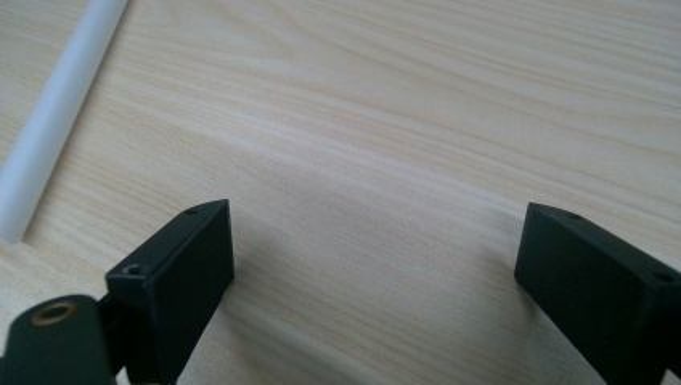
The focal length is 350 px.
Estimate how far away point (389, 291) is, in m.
0.100
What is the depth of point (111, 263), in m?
0.102
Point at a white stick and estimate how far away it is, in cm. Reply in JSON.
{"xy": [31, 159], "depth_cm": 11.3}
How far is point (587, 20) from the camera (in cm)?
15.7
